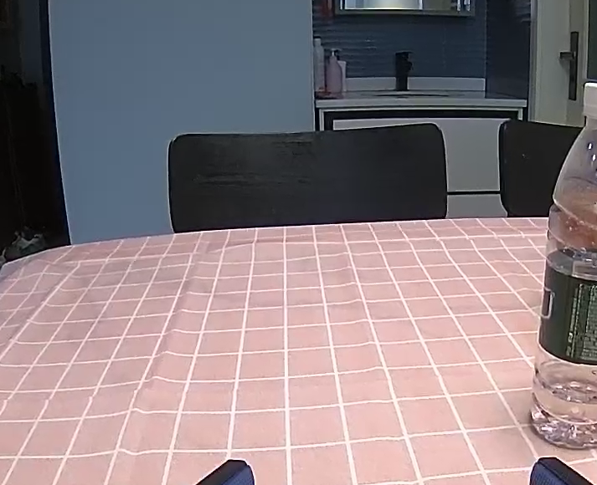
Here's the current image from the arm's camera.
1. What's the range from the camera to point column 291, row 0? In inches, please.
Approx. 80.7 in.
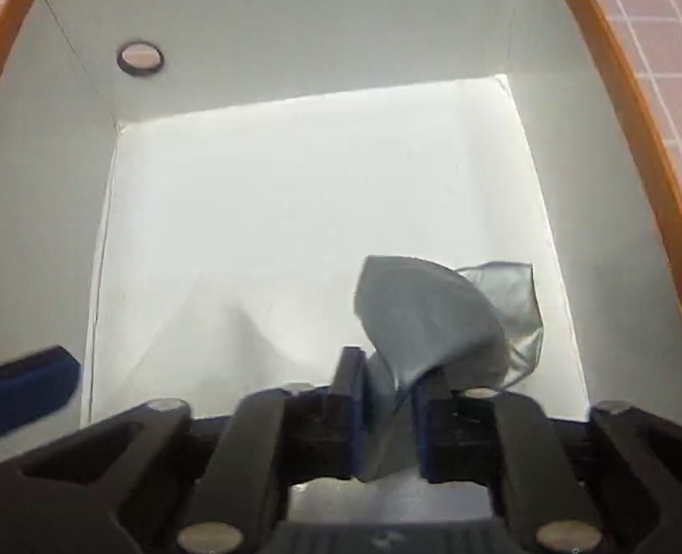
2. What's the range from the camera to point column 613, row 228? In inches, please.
Approx. 7.2 in.
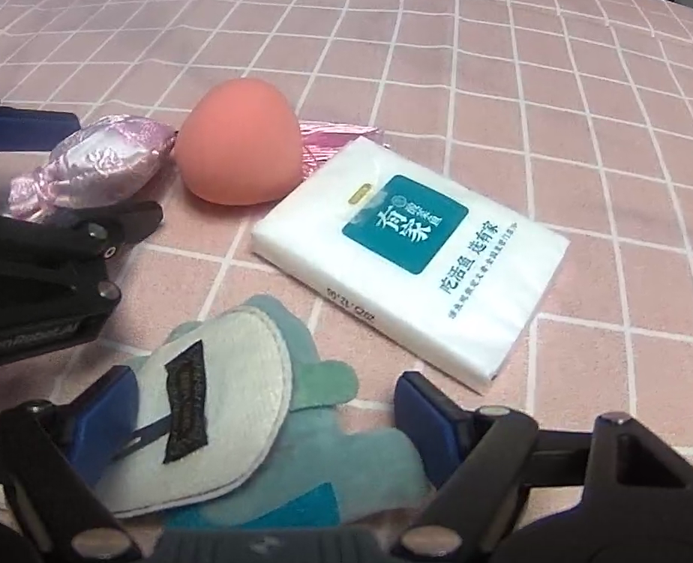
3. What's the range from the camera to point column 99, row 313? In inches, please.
Approx. 6.0 in.
